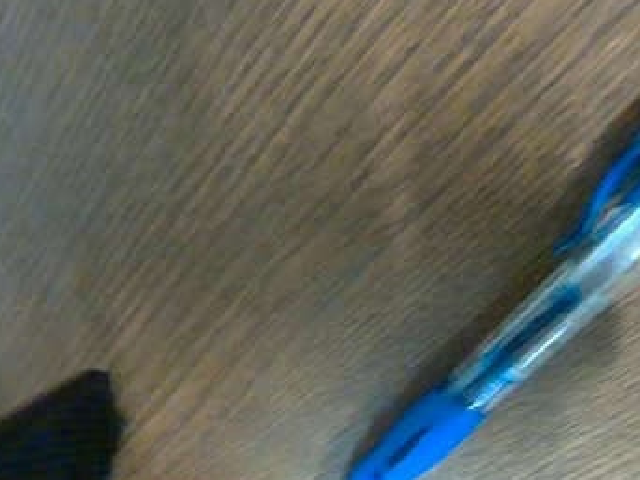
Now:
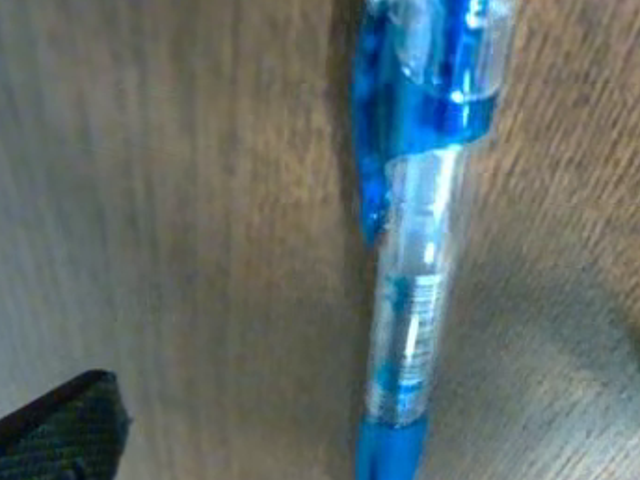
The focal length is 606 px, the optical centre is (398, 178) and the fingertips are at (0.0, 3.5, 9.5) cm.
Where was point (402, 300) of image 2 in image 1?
[564, 305]
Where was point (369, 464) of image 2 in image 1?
[415, 432]
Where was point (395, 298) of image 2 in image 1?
[558, 299]
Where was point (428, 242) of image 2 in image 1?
[613, 271]
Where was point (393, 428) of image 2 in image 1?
[465, 408]
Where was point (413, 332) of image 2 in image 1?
[550, 333]
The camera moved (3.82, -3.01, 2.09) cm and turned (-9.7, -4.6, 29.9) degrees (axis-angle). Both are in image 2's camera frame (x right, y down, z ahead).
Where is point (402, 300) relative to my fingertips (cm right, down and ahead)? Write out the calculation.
In image 1: (564, 305)
Lens distortion: small
Without the rotation = (564, 305) rotated by (9.7, 4.6, -29.9) degrees = (630, 94)
Disparity in x = 630 − 402 = 228 px
Pixels from centre = 630 − 398 = 232 px
Depth = (focal length × move right − pixels from centre × move ahead) / disparity = (606 × 3.82 − 232 × 2.09) / 228 = (2314.92 − 484.88) / 228 = 1830.04 / 228 = 8.0 cm
Right of the camera = (x − centre x) × depth / focal length = (402 − 398) × 8.0 / 606 = 0.1 cm
Down from the camera = (y − centre y) × depth / focal length = (300 − 178) × 8.0 / 606 = 1.6 cm
Offset = (right, down, depth) − fingertips = (0.1, 1.6, 8.0) − (0.0, 3.5, 9.5) = (0.1, -1.9, -1.5) cm
Would the fingertips close on that exact spot? no
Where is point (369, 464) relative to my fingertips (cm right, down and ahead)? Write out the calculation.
In image 1: (415, 432)
Lens distortion: small
Without the rotation = (415, 432) rotated by (9.7, 4.6, -29.9) degrees = (554, 273)
Disparity in y = 273 − 464 = -191 px
Pixels from centre = 273 − 178 = 95 px
Depth = (focal length × move down − pixels from centre × move ahead) / disparity = (606 × (-3.01) − 95 × 2.09) / (-191) = (-1824.06 − 198.55) / (-191) = -2022.61 / (-191) = 10.6 cm
Right of the camera = (x − centre x) × depth / focal length = (369 − 398) × 10.6 / 606 = -0.5 cm
Down from the camera = (y − centre y) × depth / focal length = (464 − 178) × 10.6 / 606 = 5.0 cm
Offset = (right, down, depth) − fingertips = (-0.5, 5.0, 10.6) − (0.0, 3.5, 9.5) = (-0.5, 1.5, 1.1) cm
Would the fingertips close on that exact spot? no
